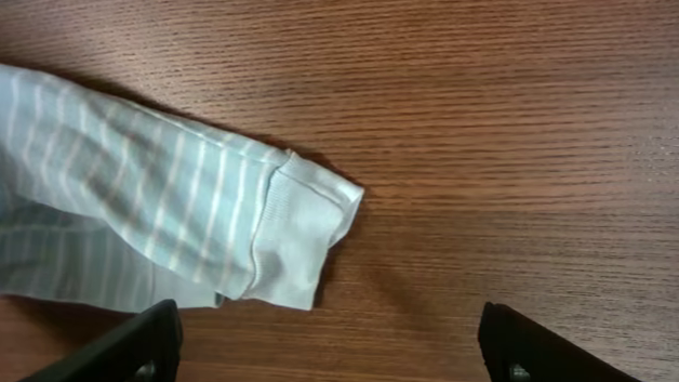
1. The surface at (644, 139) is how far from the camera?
Roughly 0.136 metres
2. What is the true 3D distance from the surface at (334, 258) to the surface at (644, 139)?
Roughly 0.134 metres
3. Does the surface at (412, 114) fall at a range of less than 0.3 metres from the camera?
Yep
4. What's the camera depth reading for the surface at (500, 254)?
Roughly 0.151 metres
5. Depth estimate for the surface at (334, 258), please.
Roughly 0.162 metres
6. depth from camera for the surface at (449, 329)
Roughly 0.161 metres
